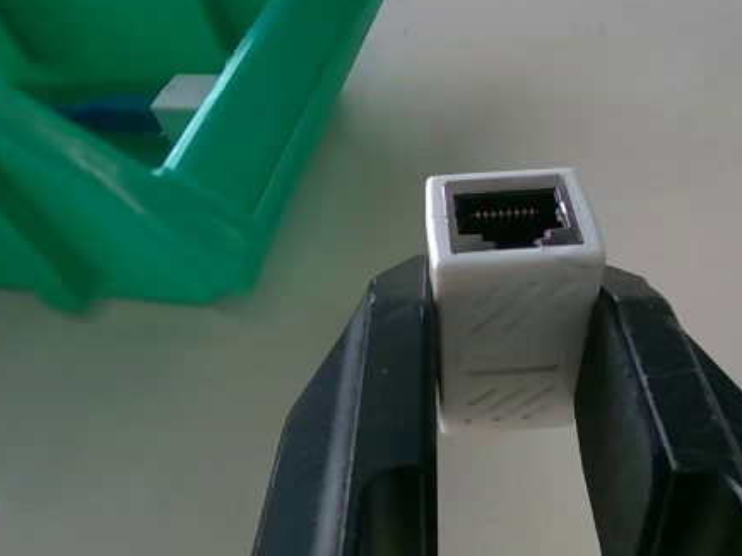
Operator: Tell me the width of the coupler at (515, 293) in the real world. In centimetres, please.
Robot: 2.0 centimetres
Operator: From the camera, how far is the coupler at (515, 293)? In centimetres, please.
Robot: 8.0 centimetres
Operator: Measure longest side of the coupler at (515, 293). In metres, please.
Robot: 0.036 metres
